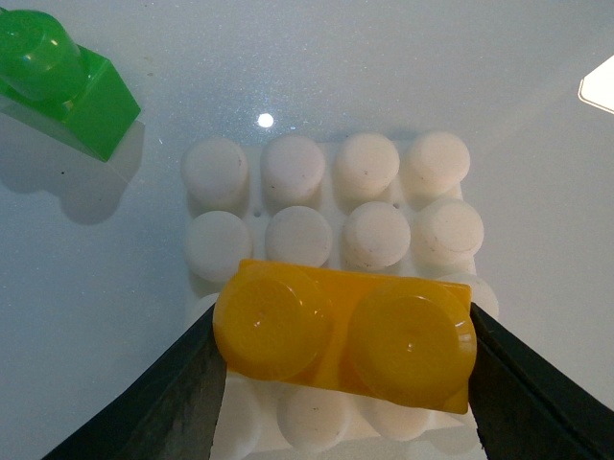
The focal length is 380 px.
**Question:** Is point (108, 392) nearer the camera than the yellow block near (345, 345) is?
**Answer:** Nope

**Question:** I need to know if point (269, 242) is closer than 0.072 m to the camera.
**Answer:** Nope

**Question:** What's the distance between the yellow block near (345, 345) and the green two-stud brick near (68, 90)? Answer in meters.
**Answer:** 0.130 m

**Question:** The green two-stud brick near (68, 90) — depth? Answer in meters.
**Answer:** 0.135 m

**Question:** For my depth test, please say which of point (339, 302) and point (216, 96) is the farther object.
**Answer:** Point (216, 96)

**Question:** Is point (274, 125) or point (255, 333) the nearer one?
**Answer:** Point (255, 333)

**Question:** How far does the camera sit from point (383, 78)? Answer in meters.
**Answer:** 0.202 m

